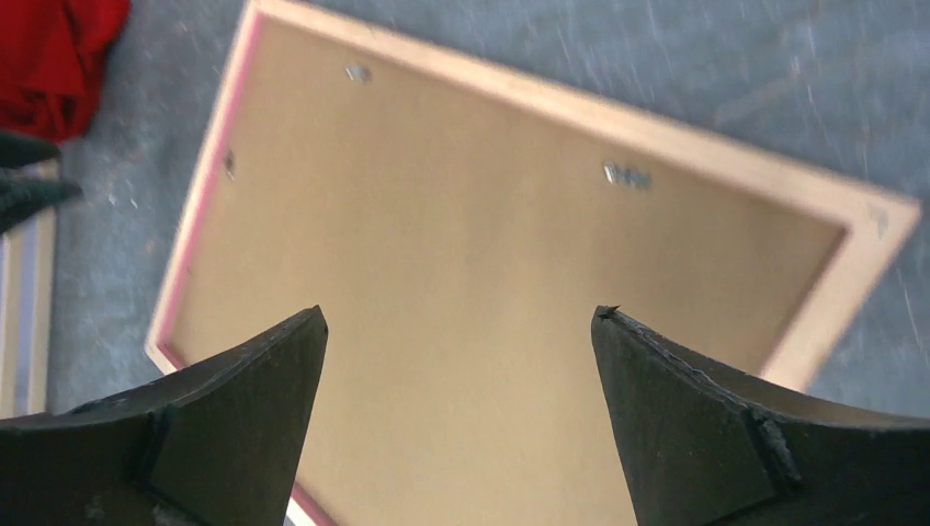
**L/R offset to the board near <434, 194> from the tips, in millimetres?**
16 millimetres to the left

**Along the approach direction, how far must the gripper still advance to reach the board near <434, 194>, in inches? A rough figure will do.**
around 6 inches

